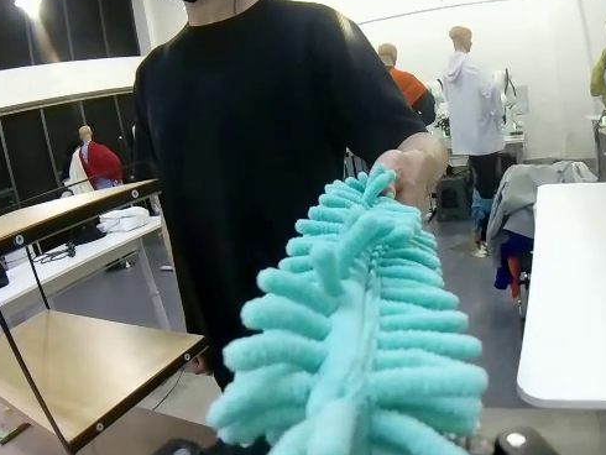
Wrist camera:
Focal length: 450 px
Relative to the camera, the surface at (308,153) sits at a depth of 0.62 metres.
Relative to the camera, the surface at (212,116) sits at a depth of 0.62 metres.
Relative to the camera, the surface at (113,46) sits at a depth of 6.48 metres.
